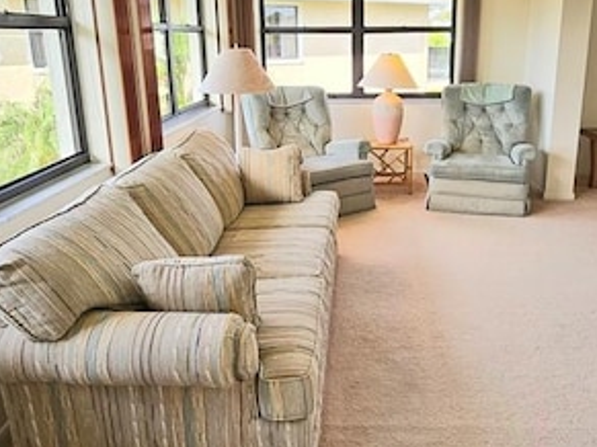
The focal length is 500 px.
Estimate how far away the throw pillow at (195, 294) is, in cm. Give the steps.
Opposite edges: (134, 281), (256, 281)
Actual span: about 35.5 cm
Apparent span = 256 - 134 = 122 px
Depth = focal length * actual span / apparent span = 500 * 35.5 / 122 = 145.5 cm
